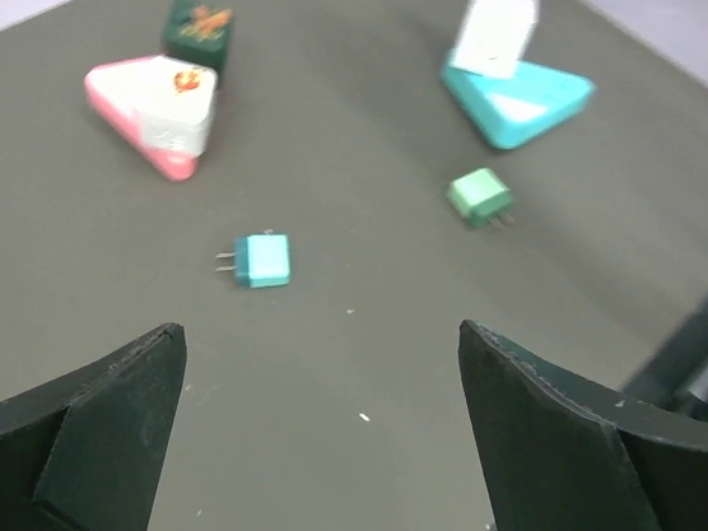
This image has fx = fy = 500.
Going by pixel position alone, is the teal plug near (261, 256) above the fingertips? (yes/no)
yes
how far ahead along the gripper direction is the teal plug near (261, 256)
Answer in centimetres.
19.9 centimetres
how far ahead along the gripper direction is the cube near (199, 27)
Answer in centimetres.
37.6 centimetres
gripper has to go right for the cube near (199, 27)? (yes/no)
no
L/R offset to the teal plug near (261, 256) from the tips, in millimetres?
left by 50 millimetres
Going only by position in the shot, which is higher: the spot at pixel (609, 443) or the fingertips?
the fingertips
